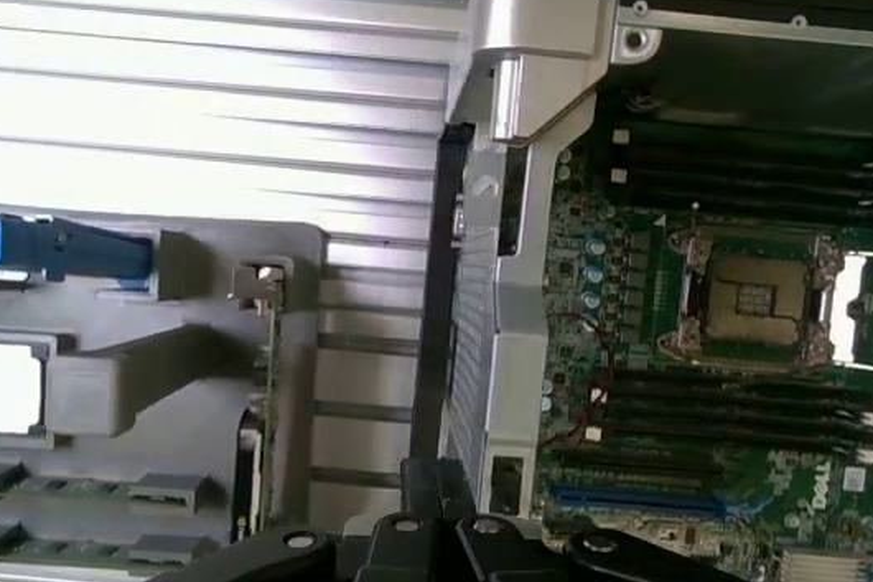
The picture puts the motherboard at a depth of 35.3 cm.
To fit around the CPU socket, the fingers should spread 7.9 cm.
